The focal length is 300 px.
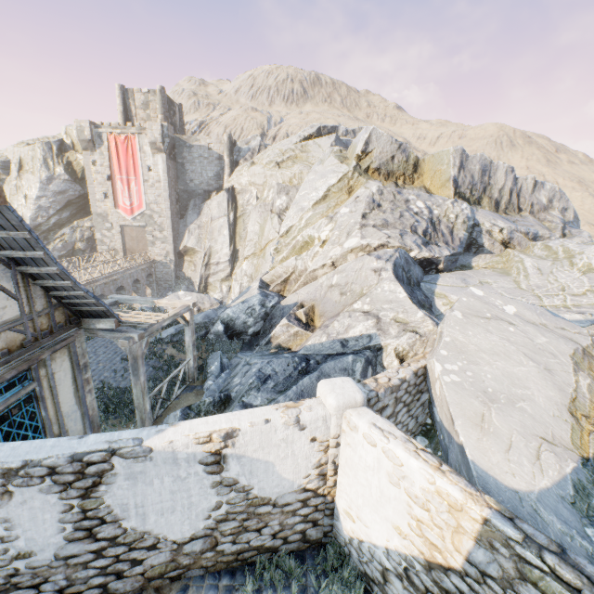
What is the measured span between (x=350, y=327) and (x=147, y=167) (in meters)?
33.6

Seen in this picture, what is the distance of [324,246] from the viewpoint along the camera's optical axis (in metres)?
15.2

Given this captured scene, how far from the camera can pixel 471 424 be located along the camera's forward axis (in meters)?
4.99

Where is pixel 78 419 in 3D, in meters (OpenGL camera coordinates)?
(-5.08, -2.86, -6.90)

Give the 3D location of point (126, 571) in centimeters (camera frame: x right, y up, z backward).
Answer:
(-274, -442, -478)

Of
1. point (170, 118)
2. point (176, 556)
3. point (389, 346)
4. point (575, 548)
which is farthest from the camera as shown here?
point (170, 118)

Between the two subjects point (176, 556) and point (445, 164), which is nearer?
point (176, 556)

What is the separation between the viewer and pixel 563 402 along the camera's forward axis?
5.08 metres

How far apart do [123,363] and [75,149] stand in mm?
36545

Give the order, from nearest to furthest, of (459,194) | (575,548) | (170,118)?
(575,548), (459,194), (170,118)

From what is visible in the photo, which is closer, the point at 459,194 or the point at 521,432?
the point at 521,432

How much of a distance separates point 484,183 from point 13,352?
26567mm

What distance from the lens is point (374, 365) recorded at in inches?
326

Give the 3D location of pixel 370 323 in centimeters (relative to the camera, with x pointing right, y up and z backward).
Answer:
(225, -81, -905)

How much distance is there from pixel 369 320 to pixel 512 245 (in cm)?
1439

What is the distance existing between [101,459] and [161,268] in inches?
1387

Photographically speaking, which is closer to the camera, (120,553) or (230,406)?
(120,553)

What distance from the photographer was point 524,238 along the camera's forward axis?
59.5 feet

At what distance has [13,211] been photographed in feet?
14.7

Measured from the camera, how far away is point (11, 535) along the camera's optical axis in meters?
4.06

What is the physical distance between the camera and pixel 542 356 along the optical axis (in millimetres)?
5820

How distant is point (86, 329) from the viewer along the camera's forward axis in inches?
305

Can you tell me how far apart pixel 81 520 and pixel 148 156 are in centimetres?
3646
